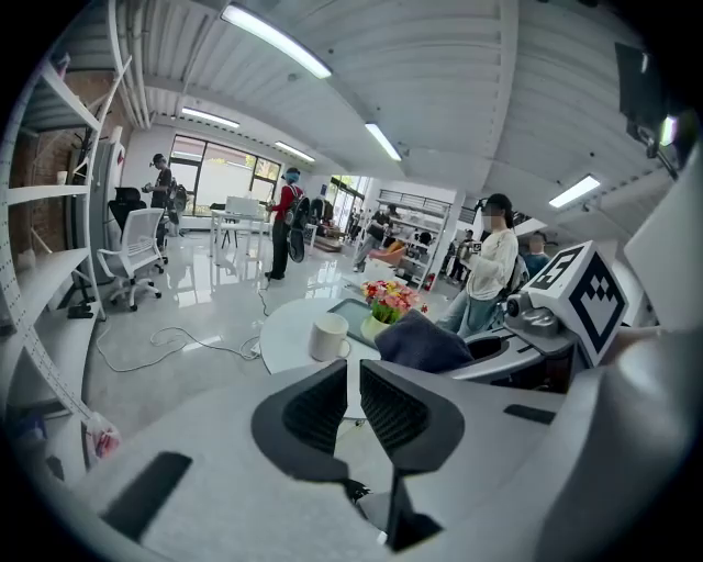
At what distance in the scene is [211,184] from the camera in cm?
312.0

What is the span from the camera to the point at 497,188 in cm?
264.9

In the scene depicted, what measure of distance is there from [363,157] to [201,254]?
4.01m

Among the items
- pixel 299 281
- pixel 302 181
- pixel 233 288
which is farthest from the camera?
pixel 302 181

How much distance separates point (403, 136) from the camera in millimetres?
2288

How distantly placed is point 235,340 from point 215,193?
4.38m

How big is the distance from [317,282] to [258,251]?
3.857ft

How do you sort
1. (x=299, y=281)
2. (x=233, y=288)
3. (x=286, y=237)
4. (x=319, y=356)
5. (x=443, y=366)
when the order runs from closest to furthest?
1. (x=443, y=366)
2. (x=319, y=356)
3. (x=233, y=288)
4. (x=286, y=237)
5. (x=299, y=281)

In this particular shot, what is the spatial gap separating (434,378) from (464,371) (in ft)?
0.19

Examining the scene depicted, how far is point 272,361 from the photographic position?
320 mm

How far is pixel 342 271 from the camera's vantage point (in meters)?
3.47

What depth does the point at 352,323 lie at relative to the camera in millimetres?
551

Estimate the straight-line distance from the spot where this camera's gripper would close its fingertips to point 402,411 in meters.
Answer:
0.05

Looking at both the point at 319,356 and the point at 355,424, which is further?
the point at 355,424

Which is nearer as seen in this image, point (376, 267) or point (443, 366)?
point (443, 366)

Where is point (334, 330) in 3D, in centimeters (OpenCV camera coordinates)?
(-3.9, 11.2, 35.6)

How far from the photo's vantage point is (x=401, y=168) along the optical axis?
11.289 feet

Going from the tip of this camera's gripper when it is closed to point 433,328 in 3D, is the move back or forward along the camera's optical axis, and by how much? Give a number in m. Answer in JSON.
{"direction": "forward", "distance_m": 0.032}

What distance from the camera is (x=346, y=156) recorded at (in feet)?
12.12

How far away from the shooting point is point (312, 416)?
6.7cm

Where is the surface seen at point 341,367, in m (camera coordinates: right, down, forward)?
(-0.007, 0.054, 0.097)

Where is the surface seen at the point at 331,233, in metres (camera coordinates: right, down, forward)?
(-0.635, -1.422, 4.906)

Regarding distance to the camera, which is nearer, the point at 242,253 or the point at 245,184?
the point at 242,253

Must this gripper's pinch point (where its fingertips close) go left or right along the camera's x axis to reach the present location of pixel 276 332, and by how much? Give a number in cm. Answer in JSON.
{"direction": "left", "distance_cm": 21.0}

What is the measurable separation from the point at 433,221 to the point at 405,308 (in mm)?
4059

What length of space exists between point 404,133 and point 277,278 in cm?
311.0

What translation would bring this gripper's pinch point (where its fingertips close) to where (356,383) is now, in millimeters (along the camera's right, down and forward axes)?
(1, 171, 218)
